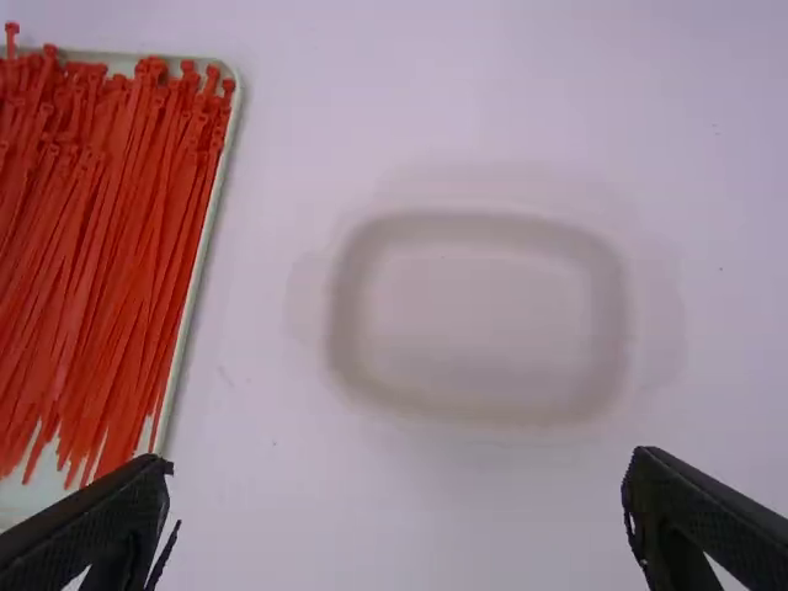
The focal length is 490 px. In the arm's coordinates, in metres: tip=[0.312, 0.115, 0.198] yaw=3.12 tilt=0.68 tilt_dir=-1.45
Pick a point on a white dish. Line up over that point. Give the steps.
White dish: pixel (480, 323)
Spot straight below the gripper: (439, 429)
Offset right in the image ≈ 0.030 m
Offset up in the image ≈ 0.070 m
Image right, in the arm's axes = (cos(yaw), sin(yaw)) = (cos(3.12), sin(3.12)) = (-1.000, 0.022)
Image up, in the arm's axes = (-sin(yaw), cos(yaw)) = (-0.022, -1.000)
Move = offset right × image right + offset up × image up = 0.030 × (-1.000, 0.022) + 0.070 × (-0.022, -1.000) = (-0.032, -0.069) m
New position = tip + move = (0.312, 0.115) + (-0.032, -0.069) = (0.280, 0.046) m
Length of the move = √((-0.032)² + (-0.069)²) = 0.076 m
Already lined up (within 0.02 m)? 0.076 ≥ 0.02, so no
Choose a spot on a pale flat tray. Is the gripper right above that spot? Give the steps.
Pale flat tray: pixel (49, 480)
Spot straight below the gripper: (439, 429)
Offset right in the image ≈ -0.276 m
Offset up in the image ≈ -0.036 m
Image right, in the arm's axes = (cos(yaw), sin(yaw)) = (cos(3.12), sin(3.12)) = (-1.000, 0.022)
Image up, in the arm's axes = (-sin(yaw), cos(yaw)) = (-0.022, -1.000)
Move = offset right × image right + offset up × image up = -0.276 × (-1.000, 0.022) + (-0.036) × (-0.022, -1.000) = (0.277, 0.030) m
New position = tip + move = (0.312, 0.115) + (0.277, 0.030) = (0.589, 0.145) m
Length of the move = √(0.277² + 0.030²) = 0.279 m
Lined up (within 0.02 m)? 0.279 ≥ 0.02, so no
